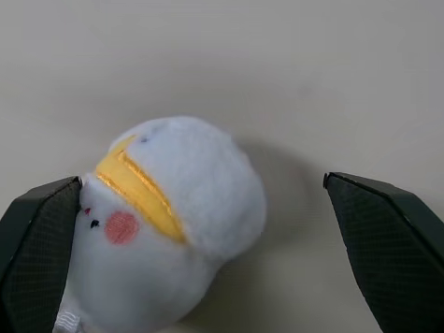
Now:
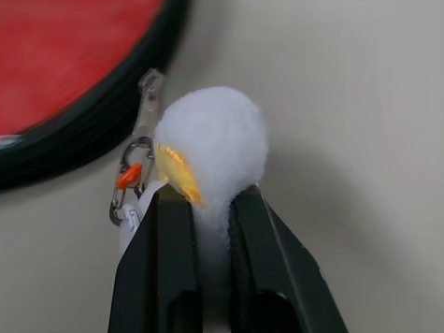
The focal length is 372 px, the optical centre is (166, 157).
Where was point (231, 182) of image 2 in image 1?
moved
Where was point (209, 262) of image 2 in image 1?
moved
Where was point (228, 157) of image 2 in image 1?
moved
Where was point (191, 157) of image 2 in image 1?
moved
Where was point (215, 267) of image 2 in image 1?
moved
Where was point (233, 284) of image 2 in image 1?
on the gripper
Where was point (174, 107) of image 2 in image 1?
moved
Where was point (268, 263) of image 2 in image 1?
on the gripper
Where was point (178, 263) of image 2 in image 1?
on the gripper
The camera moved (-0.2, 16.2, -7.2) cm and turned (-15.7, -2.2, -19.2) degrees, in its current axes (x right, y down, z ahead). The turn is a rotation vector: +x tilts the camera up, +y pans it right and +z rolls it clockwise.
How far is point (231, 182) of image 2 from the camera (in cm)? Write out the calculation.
Match in image 1: it moved, so can't triangulate
Depth ≈ 7.4 cm
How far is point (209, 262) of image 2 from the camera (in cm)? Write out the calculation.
Match in image 1: it moved, so can't triangulate
Depth ≈ 7.3 cm
